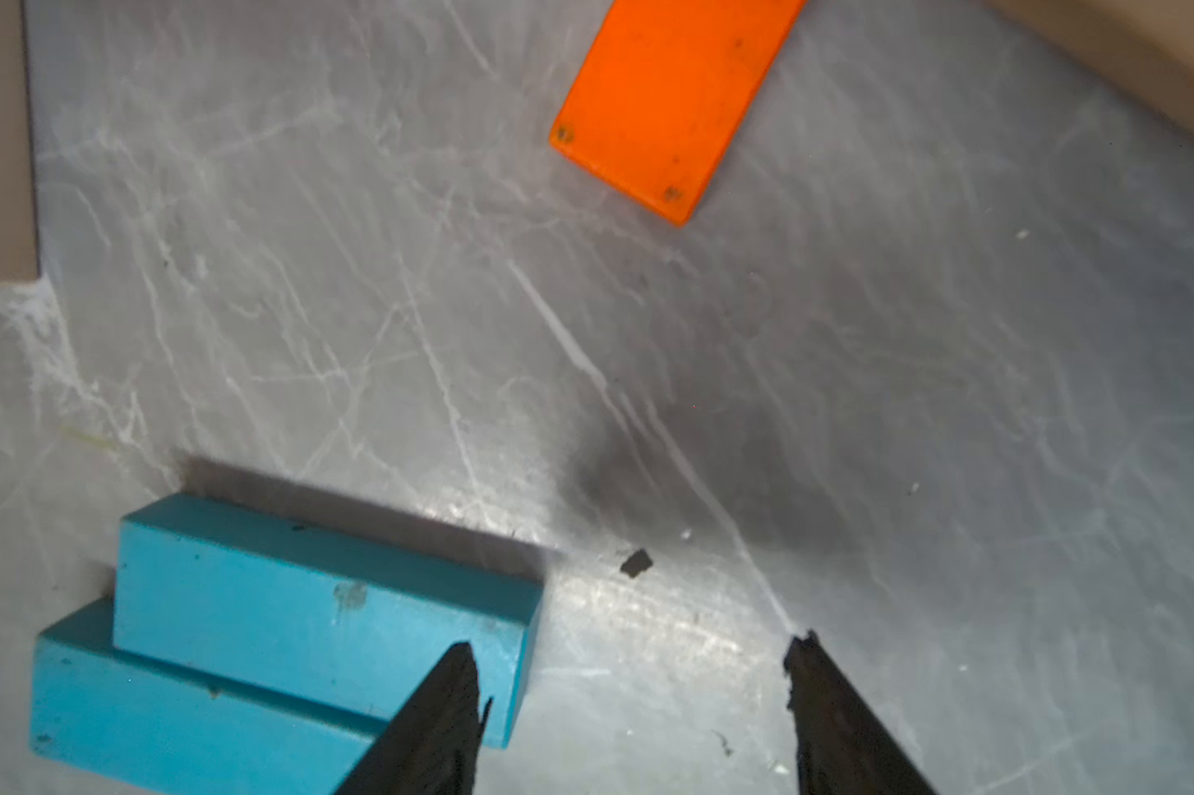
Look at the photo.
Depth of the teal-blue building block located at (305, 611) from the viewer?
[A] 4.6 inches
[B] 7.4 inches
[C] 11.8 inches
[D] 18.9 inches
[A]
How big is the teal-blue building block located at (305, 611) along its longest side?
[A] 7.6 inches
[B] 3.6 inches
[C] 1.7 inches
[B]
